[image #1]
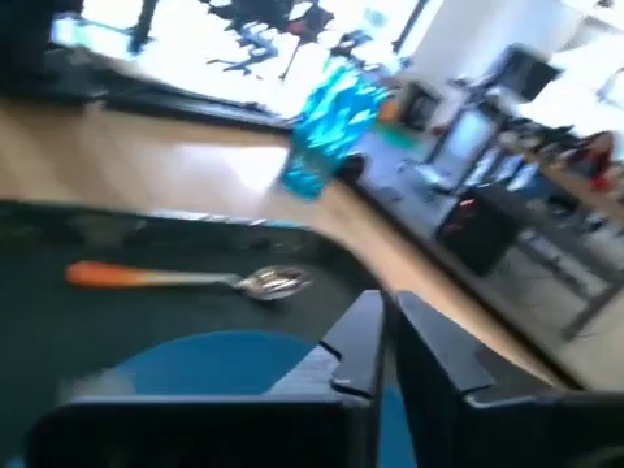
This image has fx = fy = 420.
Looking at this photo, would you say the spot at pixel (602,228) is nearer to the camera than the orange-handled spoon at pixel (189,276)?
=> No
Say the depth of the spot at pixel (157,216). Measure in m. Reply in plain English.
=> I'd say 0.3 meters.
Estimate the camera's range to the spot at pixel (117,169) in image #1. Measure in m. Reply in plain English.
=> That's 0.4 meters.
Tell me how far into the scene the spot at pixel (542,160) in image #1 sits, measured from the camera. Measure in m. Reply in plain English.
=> Approximately 3.3 meters.
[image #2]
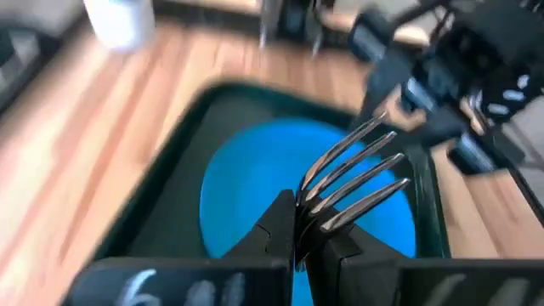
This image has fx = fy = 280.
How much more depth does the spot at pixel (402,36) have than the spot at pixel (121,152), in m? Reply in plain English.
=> Approximately 0.3 meters.
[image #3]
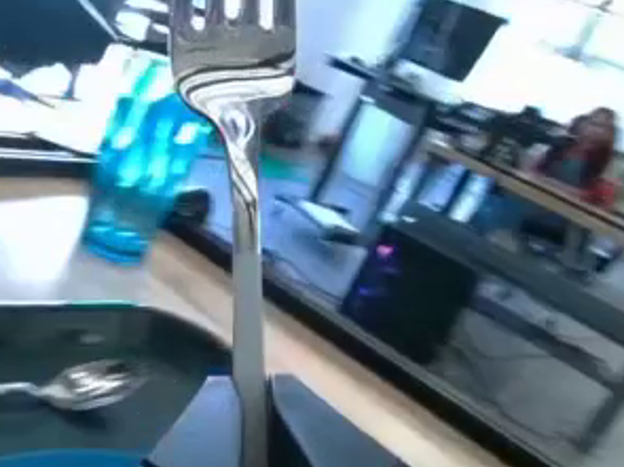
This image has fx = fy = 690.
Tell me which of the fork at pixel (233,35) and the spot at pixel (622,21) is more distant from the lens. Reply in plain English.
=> The farther one is the spot at pixel (622,21).
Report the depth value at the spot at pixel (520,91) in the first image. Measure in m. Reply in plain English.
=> About 3.5 meters.
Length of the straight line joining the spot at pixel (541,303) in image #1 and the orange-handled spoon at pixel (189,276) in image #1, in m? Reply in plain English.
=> 3.4 meters or so.
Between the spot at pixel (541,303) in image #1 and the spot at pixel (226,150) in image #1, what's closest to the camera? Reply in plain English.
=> It looks like the spot at pixel (226,150) in image #1 is nearer.
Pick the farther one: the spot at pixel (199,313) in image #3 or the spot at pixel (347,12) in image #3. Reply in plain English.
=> the spot at pixel (347,12) in image #3
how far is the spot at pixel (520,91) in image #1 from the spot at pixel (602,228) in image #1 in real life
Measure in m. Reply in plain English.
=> I'd say 1.3 meters.
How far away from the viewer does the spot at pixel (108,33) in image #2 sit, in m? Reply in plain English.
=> It's roughly 0.4 meters from the lens.
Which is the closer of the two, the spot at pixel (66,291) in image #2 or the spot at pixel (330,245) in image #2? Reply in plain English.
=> Going with the spot at pixel (330,245) in image #2.
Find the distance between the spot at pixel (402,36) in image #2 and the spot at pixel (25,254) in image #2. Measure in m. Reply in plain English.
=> That's roughly 0.7 meters.
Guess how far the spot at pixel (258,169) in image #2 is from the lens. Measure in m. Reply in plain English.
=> Around 0.3 meters.
